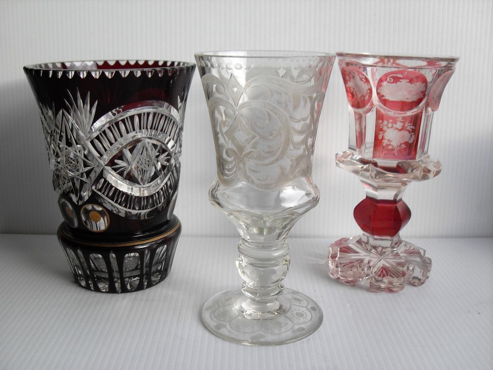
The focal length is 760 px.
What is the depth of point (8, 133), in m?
0.554
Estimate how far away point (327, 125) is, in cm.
55.2
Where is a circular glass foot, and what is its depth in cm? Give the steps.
Pixel: (265, 328)
Endpoints: (202, 317), (321, 319)
Span in the image = √((321 − 202)² + (319 − 317)²) = 119 px
Actual span ≈ 6.9 cm
Distance from the camera = focal length × actual span / span in the image = 760 × 6.9 / 119 = 44.1 cm
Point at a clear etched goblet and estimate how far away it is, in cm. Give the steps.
Pixel: (264, 183)
Endpoints: (262, 343), (266, 51)
Span in the image = √((266 − 262)² + (343 − 51)²) = 292 px
Actual span ≈ 16.1 cm
Distance from the camera = focal length × actual span / span in the image = 760 × 16.1 / 292 = 41.9 cm
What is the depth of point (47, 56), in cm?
54.3
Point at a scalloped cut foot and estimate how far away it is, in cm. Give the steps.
Pixel: (378, 264)
Endpoints: (328, 259), (431, 269)
Span in the image = √((431 − 328)² + (269 − 259)²) = 103 px
Actual span ≈ 6.7 cm
Distance from the camera = focal length × actual span / span in the image = 760 × 6.7 / 103 = 49.4 cm
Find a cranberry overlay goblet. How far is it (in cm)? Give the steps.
Pixel: (387, 163)
Endpoints: (375, 289), (397, 57)
Span in the image = √((397 − 375)² + (289 − 57)²) = 233 px
Actual span ≈ 14.8 cm
Distance from the camera = focal length × actual span / span in the image = 760 × 14.8 / 233 = 48.3 cm
